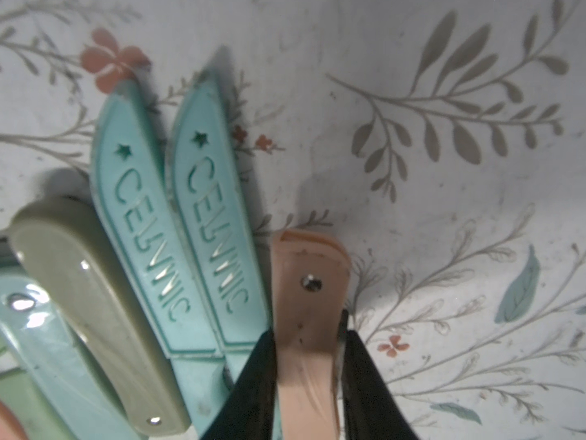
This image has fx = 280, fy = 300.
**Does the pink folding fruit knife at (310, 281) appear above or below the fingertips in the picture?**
above

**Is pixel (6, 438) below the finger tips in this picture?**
yes

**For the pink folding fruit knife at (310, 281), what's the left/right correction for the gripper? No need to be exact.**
1mm left

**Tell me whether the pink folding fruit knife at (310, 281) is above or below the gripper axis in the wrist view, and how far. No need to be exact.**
31mm up

